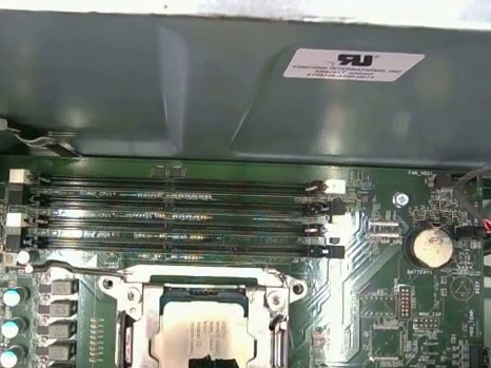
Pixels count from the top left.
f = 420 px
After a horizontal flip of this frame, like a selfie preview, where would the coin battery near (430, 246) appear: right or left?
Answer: left
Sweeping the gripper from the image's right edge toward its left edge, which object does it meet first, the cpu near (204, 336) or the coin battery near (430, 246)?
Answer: the coin battery
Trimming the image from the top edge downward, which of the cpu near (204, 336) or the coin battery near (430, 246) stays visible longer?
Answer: the cpu
